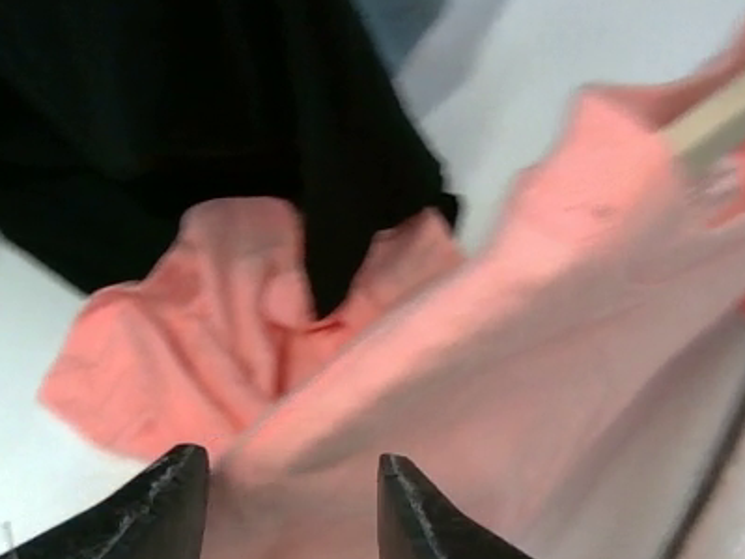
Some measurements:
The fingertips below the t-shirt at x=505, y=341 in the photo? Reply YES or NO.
YES.
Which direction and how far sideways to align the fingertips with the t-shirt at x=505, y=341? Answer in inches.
Looks like 2 inches to the right.
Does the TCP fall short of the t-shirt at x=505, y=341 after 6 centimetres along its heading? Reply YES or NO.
NO
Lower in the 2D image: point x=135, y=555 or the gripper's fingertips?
Point x=135, y=555 is lower in the 2D image.
